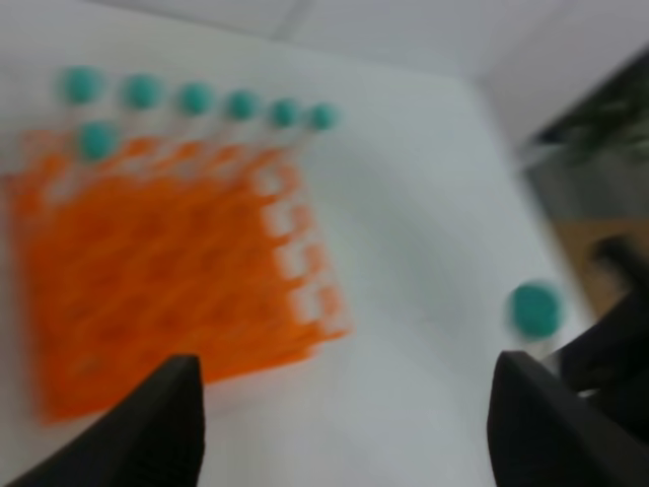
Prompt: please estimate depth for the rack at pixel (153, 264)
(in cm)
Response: 41.3 centimetres.

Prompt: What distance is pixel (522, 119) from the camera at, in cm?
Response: 107.7 centimetres.

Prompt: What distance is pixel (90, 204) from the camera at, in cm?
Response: 41.5 centimetres.

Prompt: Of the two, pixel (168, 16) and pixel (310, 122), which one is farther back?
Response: Pixel (168, 16).

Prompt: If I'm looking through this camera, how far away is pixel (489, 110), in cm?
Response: 91.2 centimetres.

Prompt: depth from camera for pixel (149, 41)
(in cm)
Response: 57.3 centimetres.

